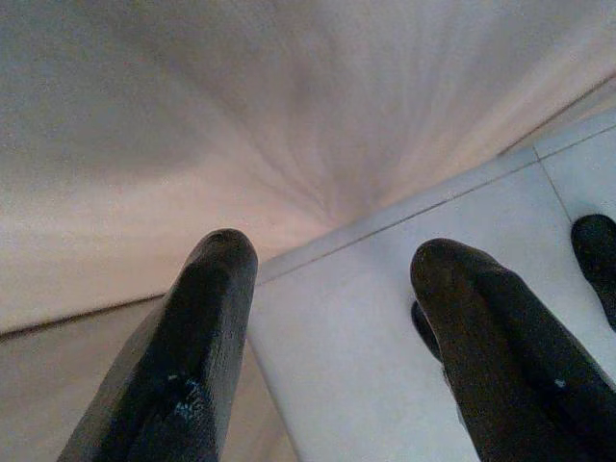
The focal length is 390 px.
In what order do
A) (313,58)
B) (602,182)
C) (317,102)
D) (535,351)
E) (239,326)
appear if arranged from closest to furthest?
1. (535,351)
2. (239,326)
3. (313,58)
4. (317,102)
5. (602,182)

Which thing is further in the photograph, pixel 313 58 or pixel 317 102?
pixel 317 102

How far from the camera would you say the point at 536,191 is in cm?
61.6

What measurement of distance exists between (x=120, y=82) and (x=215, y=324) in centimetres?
5.6

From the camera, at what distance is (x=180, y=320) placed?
0.064 metres

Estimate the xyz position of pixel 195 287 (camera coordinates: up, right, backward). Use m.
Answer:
(-0.012, -0.021, -0.071)

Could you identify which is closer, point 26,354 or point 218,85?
point 218,85

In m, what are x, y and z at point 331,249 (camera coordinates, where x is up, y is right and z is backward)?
(-0.044, 0.036, -0.664)

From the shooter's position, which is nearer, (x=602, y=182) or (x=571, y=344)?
(x=571, y=344)

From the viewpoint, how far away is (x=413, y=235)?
644 mm

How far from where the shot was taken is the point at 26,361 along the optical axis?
286mm

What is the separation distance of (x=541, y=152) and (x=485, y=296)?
0.651 metres

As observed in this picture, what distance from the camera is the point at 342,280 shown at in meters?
0.664

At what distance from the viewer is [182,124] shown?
0.109 m

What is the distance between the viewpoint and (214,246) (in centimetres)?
8.8

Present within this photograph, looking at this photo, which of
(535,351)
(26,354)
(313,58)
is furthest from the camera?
(26,354)

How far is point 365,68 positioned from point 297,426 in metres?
0.687

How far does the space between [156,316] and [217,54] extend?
0.058 meters

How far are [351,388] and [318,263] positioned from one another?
0.223m

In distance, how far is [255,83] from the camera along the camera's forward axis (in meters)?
0.105

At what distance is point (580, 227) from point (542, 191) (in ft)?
0.268

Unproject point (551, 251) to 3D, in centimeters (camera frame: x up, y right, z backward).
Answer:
(-4.5, 38.2, -61.5)

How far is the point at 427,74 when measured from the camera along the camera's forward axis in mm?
150
